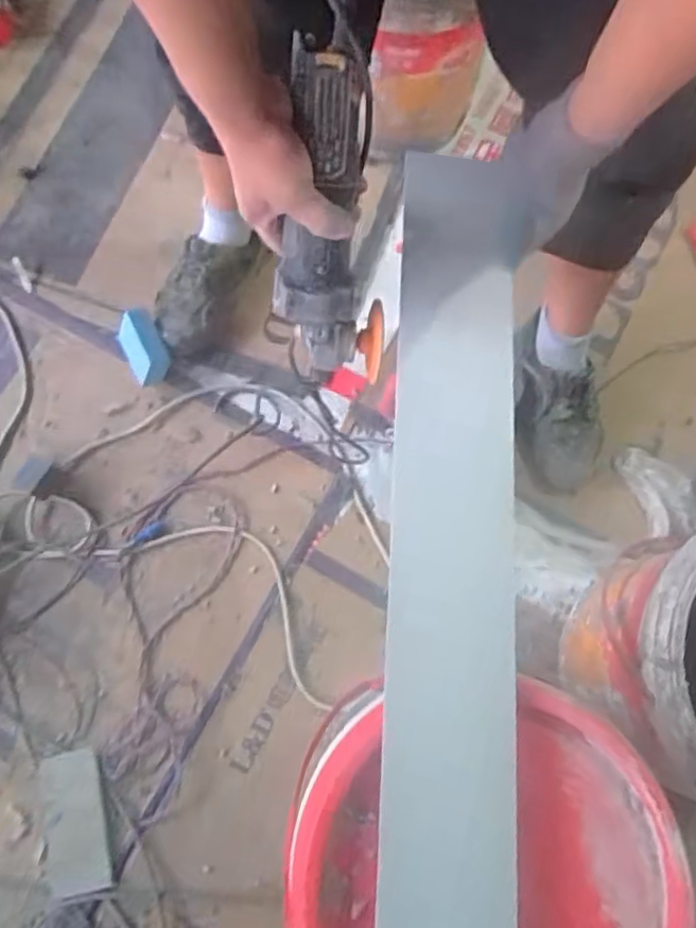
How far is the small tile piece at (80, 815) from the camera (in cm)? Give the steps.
Endpoints: (65, 752), (81, 897)
Real size: about 18.0 cm
Apparent size = sqrt((81 - 65)^2 + (897 - 752)^2) = 146 px
Focal length: about 660 px
Depth = focal length * real size / apparent size = 660 * 18.0 / 146 = 81.4 cm
